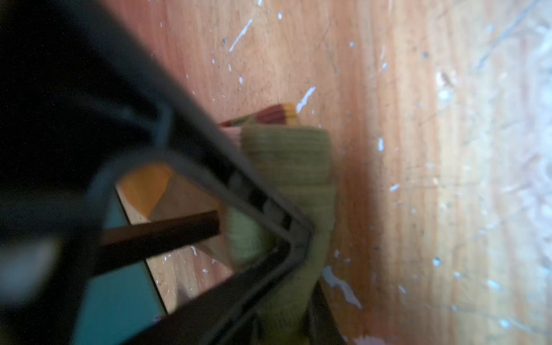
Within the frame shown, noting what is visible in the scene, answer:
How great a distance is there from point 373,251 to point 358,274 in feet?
0.044

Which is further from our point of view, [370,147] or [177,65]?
[177,65]

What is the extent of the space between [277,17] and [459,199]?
97mm

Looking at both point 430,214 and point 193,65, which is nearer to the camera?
point 430,214

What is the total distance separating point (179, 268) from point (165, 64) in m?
0.175

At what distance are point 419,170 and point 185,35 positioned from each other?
6.01 inches

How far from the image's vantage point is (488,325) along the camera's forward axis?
61 mm

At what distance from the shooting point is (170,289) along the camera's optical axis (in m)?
0.216

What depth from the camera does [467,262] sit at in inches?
2.44

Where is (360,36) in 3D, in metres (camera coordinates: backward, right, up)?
(-0.070, 0.029, 0.044)

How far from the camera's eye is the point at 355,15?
7.0 cm

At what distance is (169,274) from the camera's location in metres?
0.212

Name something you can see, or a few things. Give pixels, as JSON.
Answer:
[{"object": "olive-green ribbed sock", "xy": [289, 158]}]

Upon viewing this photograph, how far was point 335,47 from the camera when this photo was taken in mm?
75

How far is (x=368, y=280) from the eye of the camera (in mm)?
82

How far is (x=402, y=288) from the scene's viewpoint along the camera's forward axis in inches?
2.94

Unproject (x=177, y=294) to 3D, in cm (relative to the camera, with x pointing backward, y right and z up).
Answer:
(-20.8, -11.1, -12.9)
